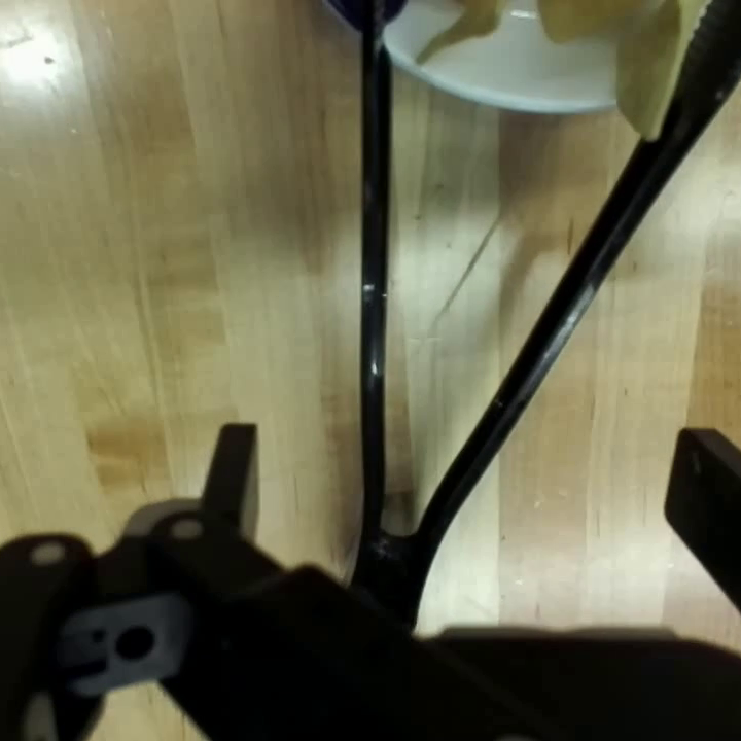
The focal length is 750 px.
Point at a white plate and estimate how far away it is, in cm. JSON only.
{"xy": [522, 73], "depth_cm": 16.1}
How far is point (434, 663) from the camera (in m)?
0.079
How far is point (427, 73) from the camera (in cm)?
16.1
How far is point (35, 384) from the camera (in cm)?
23.6
